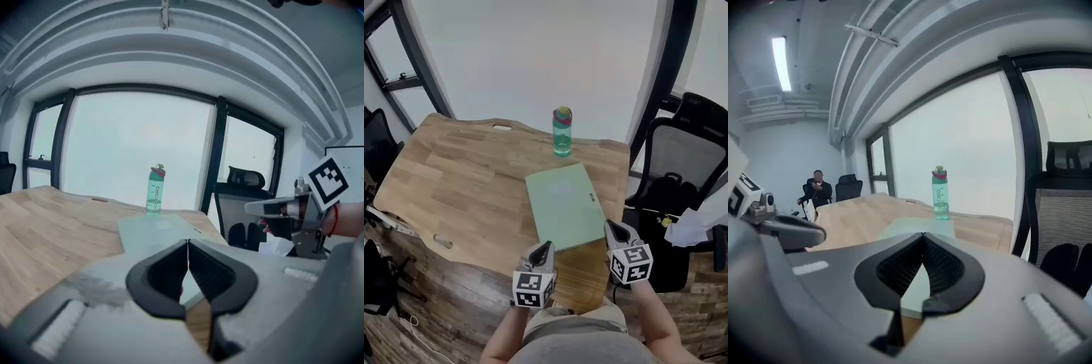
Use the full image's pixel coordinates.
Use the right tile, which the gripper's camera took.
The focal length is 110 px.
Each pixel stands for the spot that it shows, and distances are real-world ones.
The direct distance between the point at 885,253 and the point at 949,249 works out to 46 mm.
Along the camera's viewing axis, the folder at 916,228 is 371 mm out.
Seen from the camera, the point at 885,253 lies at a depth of 65 mm.
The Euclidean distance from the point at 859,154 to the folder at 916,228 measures 2343 mm.
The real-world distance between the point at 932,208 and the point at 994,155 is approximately 581 mm.
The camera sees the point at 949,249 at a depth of 68 mm.
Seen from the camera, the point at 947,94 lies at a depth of 794 mm.
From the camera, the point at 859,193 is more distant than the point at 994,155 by 1194 mm.
